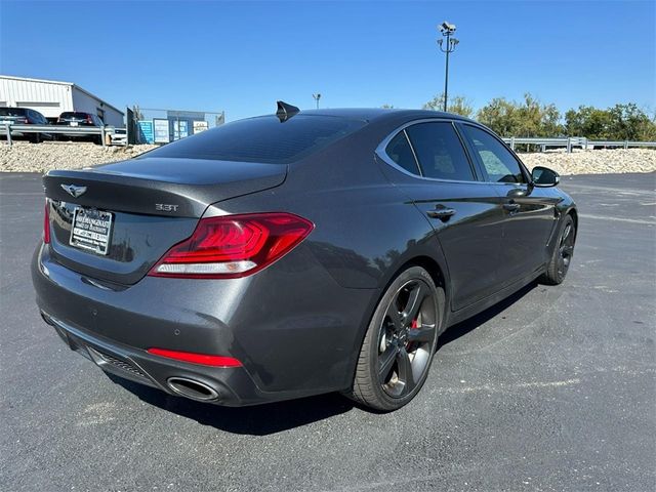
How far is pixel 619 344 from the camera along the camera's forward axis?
3.87 m

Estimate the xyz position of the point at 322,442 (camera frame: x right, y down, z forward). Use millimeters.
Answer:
(-28, 971, 2555)

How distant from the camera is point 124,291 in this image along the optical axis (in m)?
2.20

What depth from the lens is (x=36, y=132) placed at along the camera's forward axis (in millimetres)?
22172

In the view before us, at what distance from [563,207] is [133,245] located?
13.7ft

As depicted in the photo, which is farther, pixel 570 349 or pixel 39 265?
pixel 570 349

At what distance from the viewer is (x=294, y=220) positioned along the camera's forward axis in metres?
2.18

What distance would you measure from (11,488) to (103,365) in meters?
0.60

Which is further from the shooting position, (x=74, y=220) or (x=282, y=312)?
(x=74, y=220)

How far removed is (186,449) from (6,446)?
87 cm

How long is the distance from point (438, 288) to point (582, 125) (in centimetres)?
5445

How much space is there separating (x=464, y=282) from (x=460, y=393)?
2.26ft

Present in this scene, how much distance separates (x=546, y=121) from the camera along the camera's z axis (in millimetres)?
51219

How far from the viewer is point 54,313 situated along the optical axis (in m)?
2.57

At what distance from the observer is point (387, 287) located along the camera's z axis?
8.50 ft

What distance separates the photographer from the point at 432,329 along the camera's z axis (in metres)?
3.06

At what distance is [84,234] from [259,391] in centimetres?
116

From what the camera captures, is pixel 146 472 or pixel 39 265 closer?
pixel 146 472

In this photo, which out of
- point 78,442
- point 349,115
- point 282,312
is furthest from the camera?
point 349,115

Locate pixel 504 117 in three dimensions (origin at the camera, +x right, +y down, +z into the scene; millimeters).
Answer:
(16415, -11943, 47938)

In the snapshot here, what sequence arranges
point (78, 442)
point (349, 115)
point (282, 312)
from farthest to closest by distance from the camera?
point (349, 115) → point (78, 442) → point (282, 312)

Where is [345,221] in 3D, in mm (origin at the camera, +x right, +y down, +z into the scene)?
(83, -111, 2375)

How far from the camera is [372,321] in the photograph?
2527 millimetres
